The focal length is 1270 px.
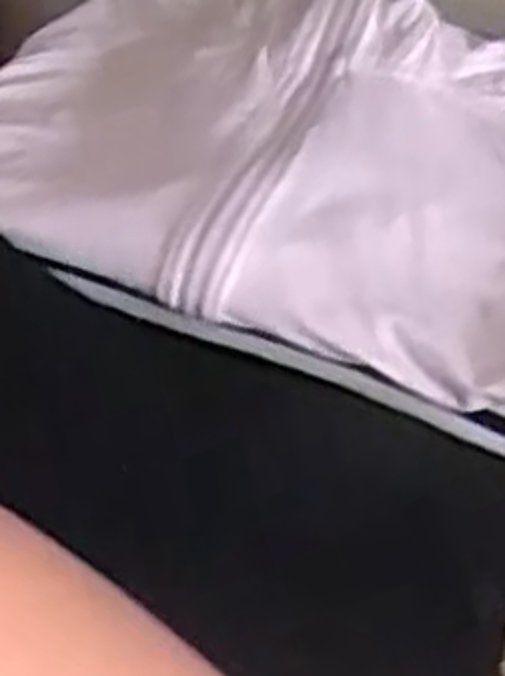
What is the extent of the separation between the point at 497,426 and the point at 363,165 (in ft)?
0.43

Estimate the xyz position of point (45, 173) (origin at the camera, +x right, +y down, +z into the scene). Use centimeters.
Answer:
(-9.4, -7.5, 57.6)

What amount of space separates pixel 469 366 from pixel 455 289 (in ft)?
0.14

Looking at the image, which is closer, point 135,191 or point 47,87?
point 135,191

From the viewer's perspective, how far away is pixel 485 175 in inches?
23.14

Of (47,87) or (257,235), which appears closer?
(257,235)

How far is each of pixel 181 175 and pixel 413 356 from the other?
127mm

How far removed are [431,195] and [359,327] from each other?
0.09 m

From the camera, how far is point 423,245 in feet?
1.83

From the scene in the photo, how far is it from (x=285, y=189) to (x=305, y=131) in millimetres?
41

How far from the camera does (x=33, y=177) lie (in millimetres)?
571

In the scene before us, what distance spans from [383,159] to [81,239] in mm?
141

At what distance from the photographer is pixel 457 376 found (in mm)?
517

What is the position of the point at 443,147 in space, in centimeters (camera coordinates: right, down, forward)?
(8.6, -8.6, 59.4)

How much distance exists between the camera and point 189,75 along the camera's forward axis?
24.05 inches

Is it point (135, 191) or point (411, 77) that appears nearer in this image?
point (135, 191)

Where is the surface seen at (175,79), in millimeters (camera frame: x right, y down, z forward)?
(-37, -123, 613)

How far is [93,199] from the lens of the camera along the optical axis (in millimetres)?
558

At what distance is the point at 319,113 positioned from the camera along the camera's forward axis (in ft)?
1.94

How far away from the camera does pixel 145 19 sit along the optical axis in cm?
66.5

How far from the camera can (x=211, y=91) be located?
1.970ft
